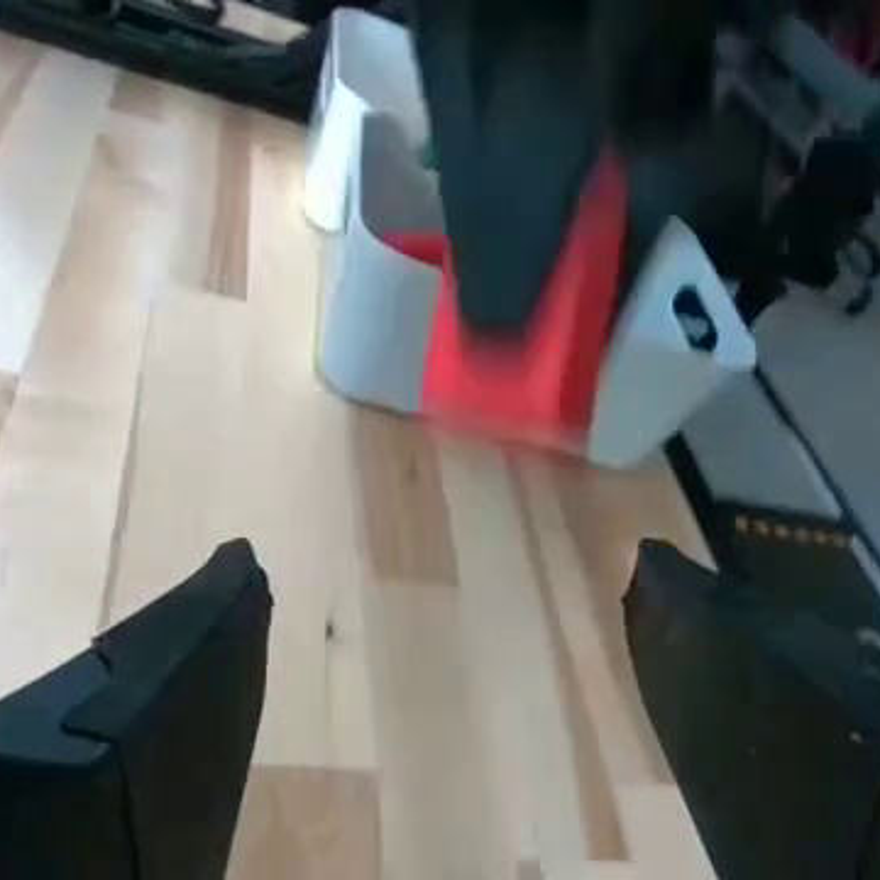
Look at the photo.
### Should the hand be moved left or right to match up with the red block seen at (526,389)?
right

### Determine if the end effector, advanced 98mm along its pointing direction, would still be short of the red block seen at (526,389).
no

